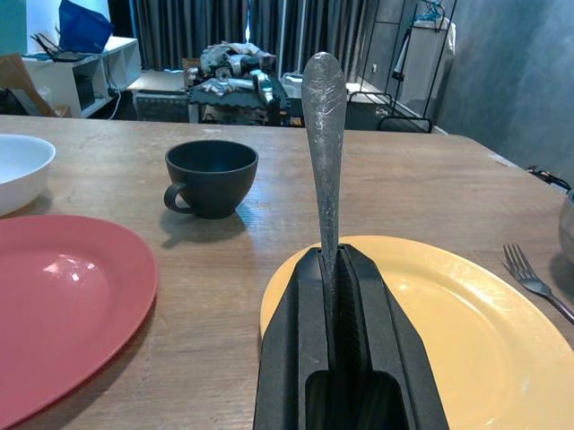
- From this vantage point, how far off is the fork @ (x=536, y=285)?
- 31.2 centimetres
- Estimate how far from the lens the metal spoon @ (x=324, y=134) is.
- 11.3 centimetres
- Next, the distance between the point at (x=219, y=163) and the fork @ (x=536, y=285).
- 32.9 centimetres
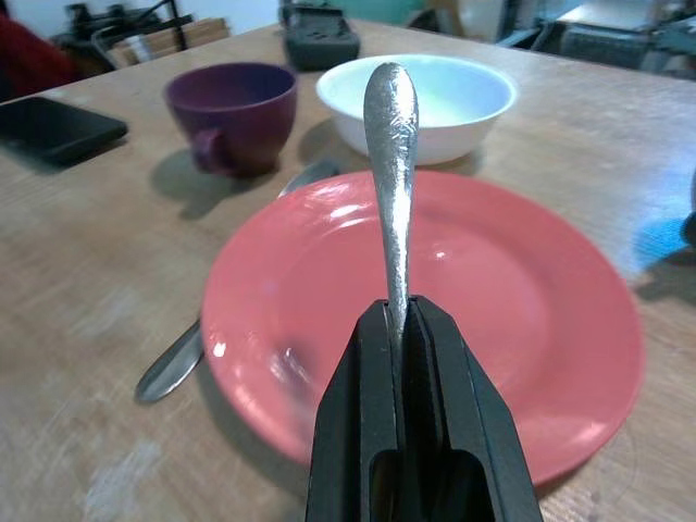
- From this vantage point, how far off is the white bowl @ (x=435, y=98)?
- 39.7 centimetres
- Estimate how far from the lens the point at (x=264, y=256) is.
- 23.4 centimetres
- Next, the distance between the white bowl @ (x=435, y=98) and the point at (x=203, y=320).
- 30.0 centimetres
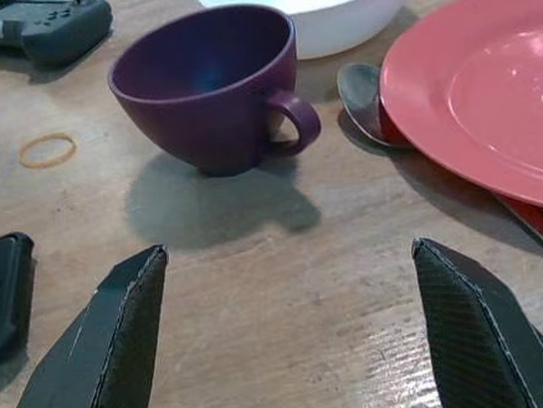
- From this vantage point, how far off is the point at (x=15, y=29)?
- 46.0 centimetres
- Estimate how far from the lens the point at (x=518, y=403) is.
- 6.9 centimetres
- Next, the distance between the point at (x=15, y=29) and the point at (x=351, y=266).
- 41.5 centimetres
